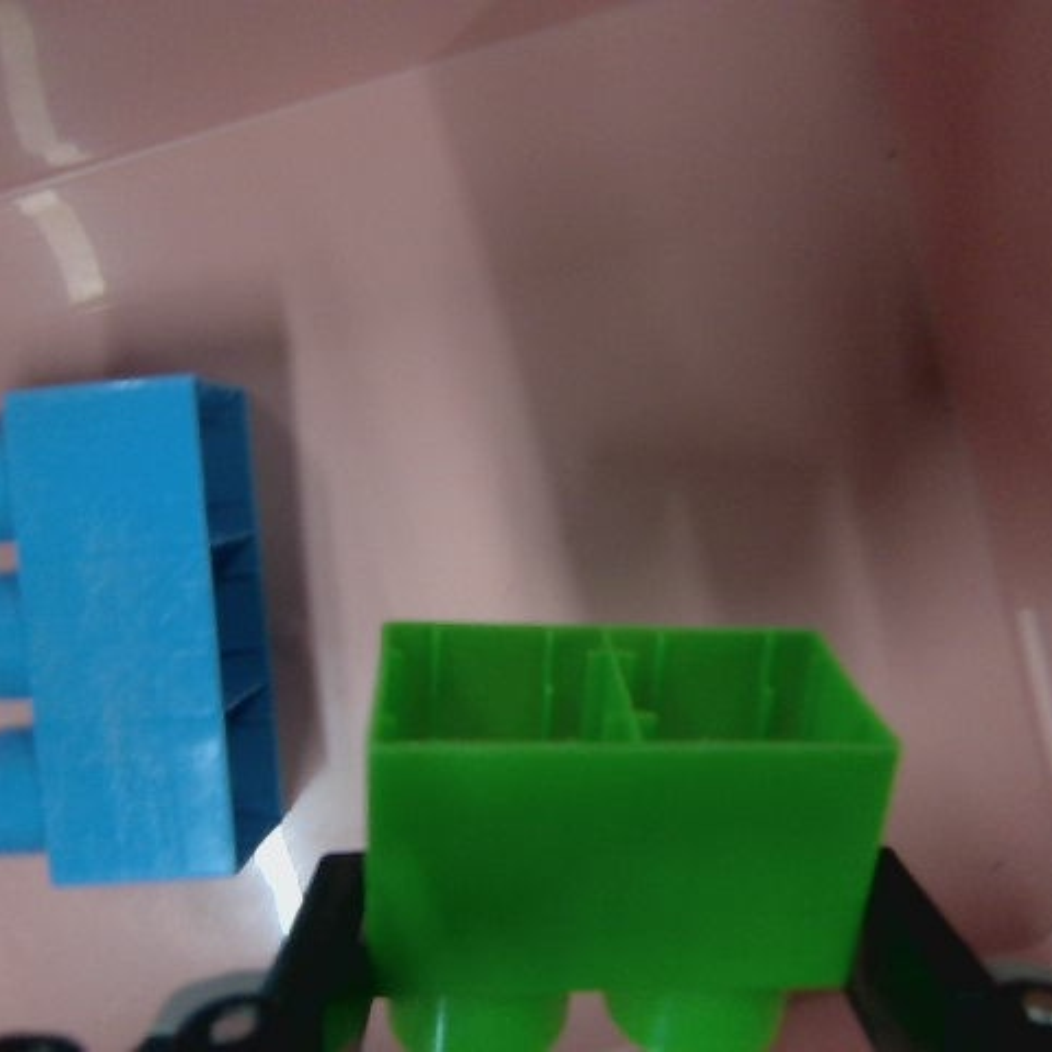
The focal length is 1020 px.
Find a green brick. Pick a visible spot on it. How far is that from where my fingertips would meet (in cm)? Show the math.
Where the fingertips would meet: at (603, 895), depth ≈ 16.0 cm
Green brick: at (623, 822), depth ≈ 12.7 cm
Ahead = object depth − fingertip depth = 12.7 − 16.0 = -3.3 cm
Right of the fingertips ≈ 0.0 cm
Down from the fingertips ≈ -2.1 cm
Total distance = √(ahead² + right² + down²) = √((-3.3)² + 0.0² + (-2.1)²) = 3.9 cm
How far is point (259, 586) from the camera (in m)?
0.215
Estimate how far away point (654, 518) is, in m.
0.224
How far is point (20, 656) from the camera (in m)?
0.195
